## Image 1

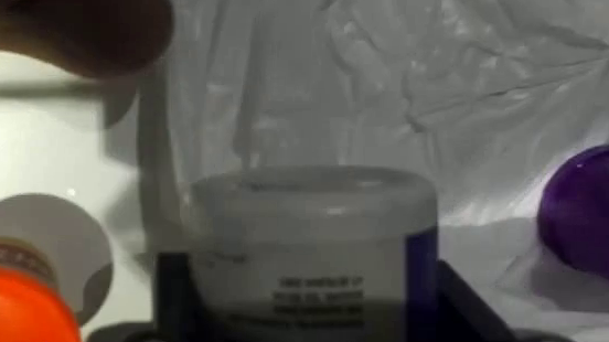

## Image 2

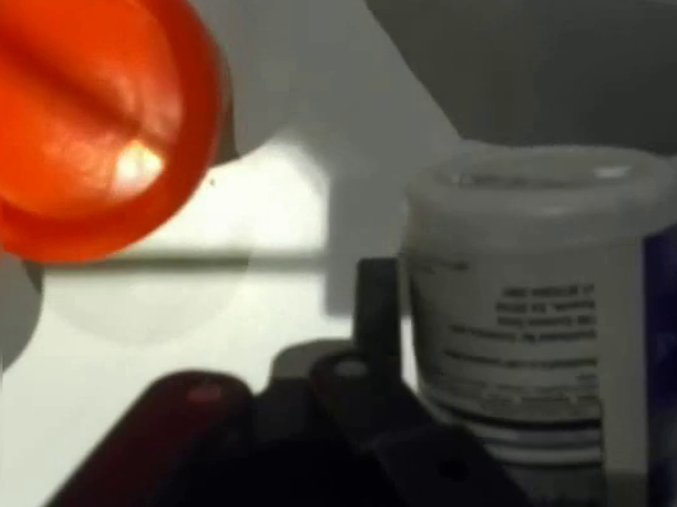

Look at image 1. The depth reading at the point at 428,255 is 0.144 meters.
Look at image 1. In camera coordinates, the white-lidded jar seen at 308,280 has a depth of 0.133 meters.
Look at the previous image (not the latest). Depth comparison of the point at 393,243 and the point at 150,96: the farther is the point at 150,96.
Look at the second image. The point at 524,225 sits 0.141 meters from the camera.
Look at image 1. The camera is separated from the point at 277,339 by 0.135 meters.
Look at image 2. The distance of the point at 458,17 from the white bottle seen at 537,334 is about 0.078 meters.
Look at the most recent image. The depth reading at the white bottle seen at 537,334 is 0.144 meters.
